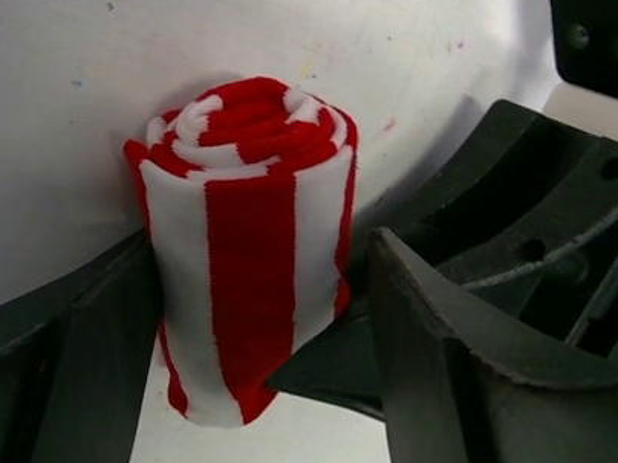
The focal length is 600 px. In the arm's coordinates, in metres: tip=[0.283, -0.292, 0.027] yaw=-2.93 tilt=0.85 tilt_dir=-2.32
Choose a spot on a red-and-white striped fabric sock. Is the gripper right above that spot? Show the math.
Red-and-white striped fabric sock: pixel (243, 174)
Where the gripper would land: (215, 209)
Offset right in the image: about -0.014 m, ignoring height (the point only appears right of the landing spot because of the viewpoint)
Offset up in the image: about 0.025 m
Image right, in the arm's axes = (cos(yaw), sin(yaw)) = (cos(-2.93), sin(-2.93)) = (-0.978, -0.210)
Image up, in the arm's axes = (-sin(yaw), cos(yaw)) = (0.210, -0.978)
Move = offset right * image right + offset up * image up = -0.014 * (-0.978, -0.210) + 0.025 * (0.210, -0.978) = (0.019, -0.022) m
Target = tip + move = (0.283, -0.292) + (0.019, -0.022) = (0.302, -0.314) m
Length of the move = sqrt(0.019^2 + (-0.022)^2) = 0.029 m
Lined up (within 0.02 m)? 0.029 >= 0.02, so no
